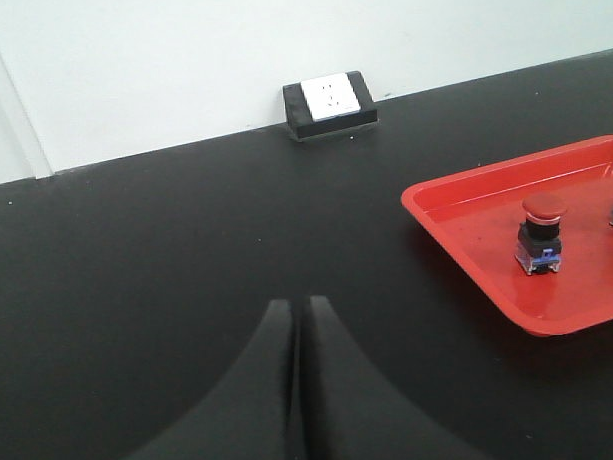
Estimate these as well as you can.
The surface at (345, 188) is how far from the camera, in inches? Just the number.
27.1
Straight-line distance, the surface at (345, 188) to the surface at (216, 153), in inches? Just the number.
10.5
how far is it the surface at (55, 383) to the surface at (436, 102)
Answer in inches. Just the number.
29.3
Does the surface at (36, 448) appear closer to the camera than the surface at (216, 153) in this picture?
Yes.
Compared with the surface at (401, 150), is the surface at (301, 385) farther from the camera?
No.
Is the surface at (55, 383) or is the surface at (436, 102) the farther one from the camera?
surface at (436, 102)
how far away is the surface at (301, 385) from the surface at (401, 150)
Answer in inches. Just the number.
27.0
